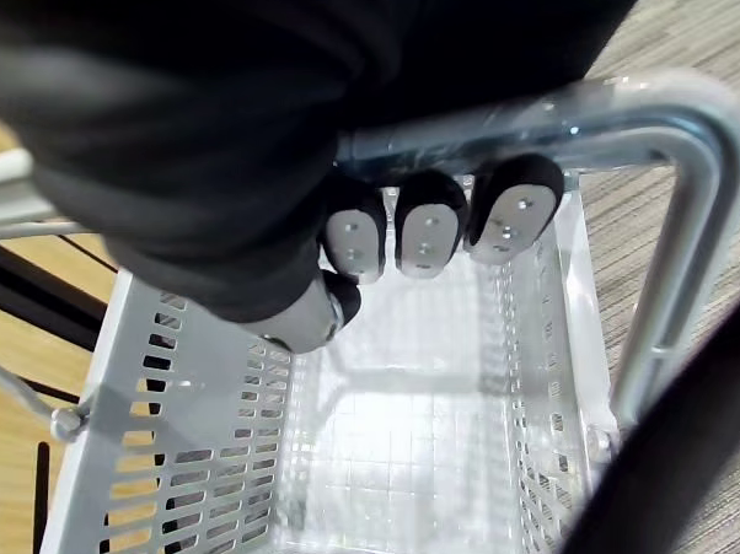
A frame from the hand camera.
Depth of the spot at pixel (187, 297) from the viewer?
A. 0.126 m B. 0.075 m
B. 0.075 m
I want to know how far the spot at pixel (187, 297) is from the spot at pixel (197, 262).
0.015 m
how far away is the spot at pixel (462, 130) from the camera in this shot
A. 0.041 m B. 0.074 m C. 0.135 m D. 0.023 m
B. 0.074 m
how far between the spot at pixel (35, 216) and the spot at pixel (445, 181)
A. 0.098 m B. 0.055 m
A. 0.098 m
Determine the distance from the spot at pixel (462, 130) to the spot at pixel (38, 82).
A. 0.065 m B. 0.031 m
A. 0.065 m
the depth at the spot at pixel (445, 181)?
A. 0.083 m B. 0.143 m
A. 0.083 m
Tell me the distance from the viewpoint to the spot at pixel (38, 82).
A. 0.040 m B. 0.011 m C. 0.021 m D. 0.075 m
A. 0.040 m
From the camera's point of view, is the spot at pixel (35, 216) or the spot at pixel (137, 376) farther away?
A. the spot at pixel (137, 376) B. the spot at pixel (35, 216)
A. the spot at pixel (137, 376)
